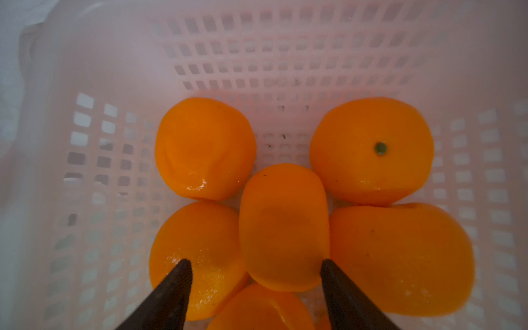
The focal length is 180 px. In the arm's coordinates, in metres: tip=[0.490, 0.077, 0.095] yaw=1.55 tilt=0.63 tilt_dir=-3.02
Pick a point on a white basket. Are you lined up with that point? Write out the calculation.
White basket: pixel (118, 58)
Going straight down, the gripper lands at: (257, 264)
Error right in the image ≈ -0.087 m
Error up in the image ≈ 0.113 m
Image right, in the arm's axes = (cos(yaw), sin(yaw)) = (cos(1.55), sin(1.55)) = (0.021, 1.000)
Image up, in the arm's axes = (-sin(yaw), cos(yaw)) = (-1.000, 0.021)
Move = error right × image right + error up × image up = -0.087 × (0.021, 1.000) + 0.113 × (-1.000, 0.021) = (-0.115, -0.085) m
Target = tip + move = (0.490, 0.077) + (-0.115, -0.085) = (0.375, -0.008) m
Distance to move = √((-0.115)² + (-0.085)²) = 0.143 m
Lined up (within 0.02 m)? 0.143 ≥ 0.02, so no
